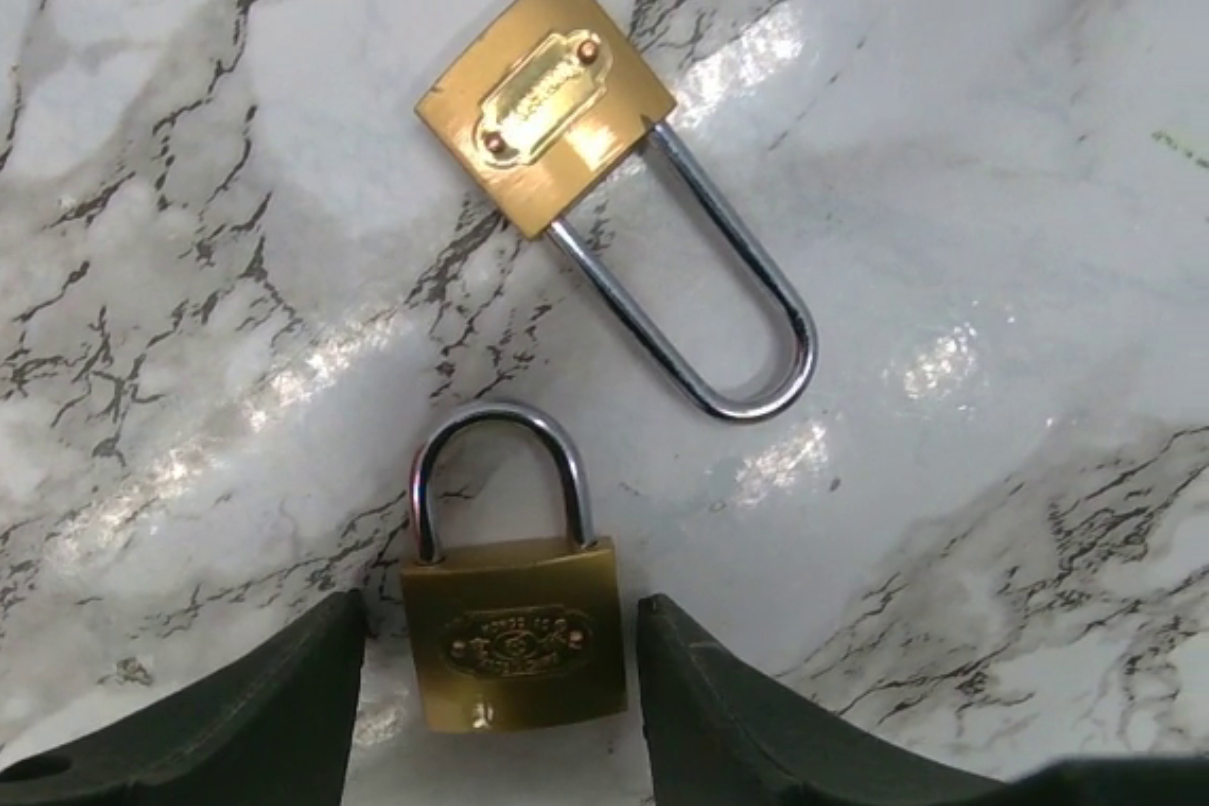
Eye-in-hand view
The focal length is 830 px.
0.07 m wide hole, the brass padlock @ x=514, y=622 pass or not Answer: Yes.
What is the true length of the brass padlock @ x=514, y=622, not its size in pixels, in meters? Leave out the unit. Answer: 0.057
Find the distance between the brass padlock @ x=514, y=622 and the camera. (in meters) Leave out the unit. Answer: 0.141
